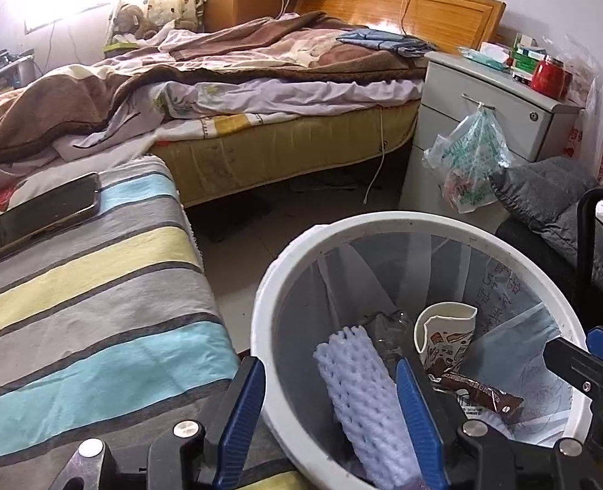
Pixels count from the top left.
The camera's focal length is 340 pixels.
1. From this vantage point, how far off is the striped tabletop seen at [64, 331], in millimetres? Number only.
180
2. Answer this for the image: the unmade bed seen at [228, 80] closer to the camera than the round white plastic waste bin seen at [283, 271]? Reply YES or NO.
NO
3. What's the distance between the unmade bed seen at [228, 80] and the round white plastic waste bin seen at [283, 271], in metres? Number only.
0.756
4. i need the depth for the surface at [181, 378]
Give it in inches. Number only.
6.4
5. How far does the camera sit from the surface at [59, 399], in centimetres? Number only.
14.4
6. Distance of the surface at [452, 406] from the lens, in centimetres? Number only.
7.9
